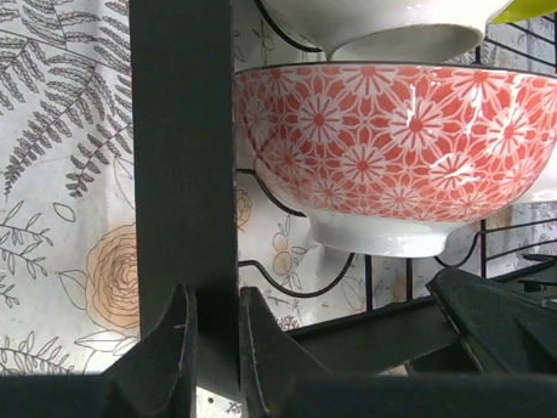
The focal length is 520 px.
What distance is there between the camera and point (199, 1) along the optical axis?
4.93 inches

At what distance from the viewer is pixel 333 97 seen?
147 millimetres

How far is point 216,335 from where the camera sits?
132 mm

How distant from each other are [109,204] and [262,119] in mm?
65

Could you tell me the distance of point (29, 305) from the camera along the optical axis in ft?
0.54

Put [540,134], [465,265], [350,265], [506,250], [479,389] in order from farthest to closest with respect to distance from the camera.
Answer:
[506,250] > [465,265] > [350,265] > [540,134] > [479,389]

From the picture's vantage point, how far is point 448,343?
0.724 feet

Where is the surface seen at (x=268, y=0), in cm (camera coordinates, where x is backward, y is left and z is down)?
(-17.7, 0.4, -7.0)

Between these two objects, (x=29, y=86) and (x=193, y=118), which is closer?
(x=193, y=118)

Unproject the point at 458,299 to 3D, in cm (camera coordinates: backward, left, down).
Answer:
(-22.4, -7.5, 3.8)

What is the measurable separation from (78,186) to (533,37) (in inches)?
16.29

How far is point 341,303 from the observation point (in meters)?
0.28

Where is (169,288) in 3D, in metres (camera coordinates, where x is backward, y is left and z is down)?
(-0.143, 0.031, 0.022)

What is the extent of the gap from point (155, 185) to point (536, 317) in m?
0.17

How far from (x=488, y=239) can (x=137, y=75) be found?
335 millimetres

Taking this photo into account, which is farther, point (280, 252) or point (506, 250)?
point (506, 250)

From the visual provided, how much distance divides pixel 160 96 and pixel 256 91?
0.04 meters

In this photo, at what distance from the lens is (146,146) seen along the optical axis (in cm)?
14.1

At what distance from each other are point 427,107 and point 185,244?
0.07 m

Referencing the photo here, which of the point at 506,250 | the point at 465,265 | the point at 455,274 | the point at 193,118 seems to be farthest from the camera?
the point at 506,250

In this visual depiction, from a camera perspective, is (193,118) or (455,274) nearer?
(193,118)

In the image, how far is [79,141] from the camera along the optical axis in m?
0.18

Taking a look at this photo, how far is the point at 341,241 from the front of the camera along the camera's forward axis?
0.580 feet
